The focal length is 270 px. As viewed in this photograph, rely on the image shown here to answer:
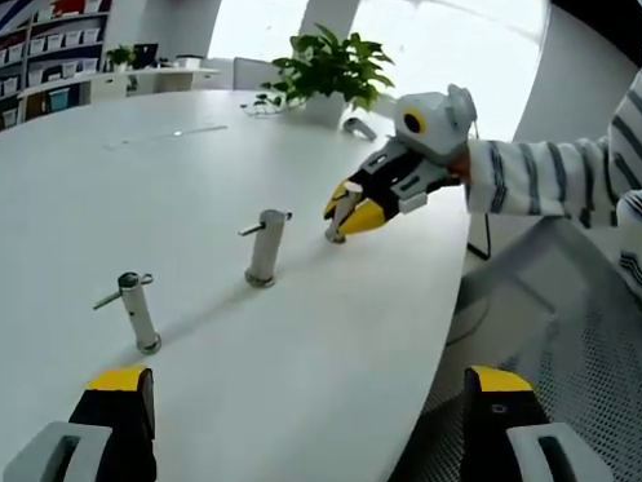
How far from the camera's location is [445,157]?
0.805ft

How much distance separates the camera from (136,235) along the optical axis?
22.6 centimetres

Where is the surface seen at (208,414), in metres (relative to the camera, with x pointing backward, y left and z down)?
(-0.129, 0.066, 0.103)

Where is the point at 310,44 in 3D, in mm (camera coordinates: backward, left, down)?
(-737, 23, -650)

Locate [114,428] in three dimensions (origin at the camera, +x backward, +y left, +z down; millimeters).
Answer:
(-48, 60, 54)

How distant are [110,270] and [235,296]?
116 millimetres

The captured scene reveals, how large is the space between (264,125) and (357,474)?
724 mm

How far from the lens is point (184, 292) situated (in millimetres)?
195

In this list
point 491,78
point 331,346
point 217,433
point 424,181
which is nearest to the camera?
point 217,433

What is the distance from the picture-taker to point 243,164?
422 mm

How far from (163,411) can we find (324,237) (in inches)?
9.57

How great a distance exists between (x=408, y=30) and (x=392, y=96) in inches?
28.30

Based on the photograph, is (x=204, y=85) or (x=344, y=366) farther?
(x=204, y=85)

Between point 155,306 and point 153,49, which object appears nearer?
point 155,306

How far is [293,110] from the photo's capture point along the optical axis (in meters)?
0.956

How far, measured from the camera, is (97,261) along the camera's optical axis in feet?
0.603

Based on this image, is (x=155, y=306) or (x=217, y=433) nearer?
(x=217, y=433)

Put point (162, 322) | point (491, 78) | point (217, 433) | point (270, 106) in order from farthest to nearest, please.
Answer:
1. point (491, 78)
2. point (270, 106)
3. point (162, 322)
4. point (217, 433)

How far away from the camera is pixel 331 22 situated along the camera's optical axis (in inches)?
84.68

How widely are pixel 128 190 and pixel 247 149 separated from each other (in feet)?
0.847

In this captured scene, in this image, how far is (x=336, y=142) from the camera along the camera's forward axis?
70.7 centimetres

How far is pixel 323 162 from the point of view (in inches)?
21.22

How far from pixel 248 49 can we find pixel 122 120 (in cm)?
329.1
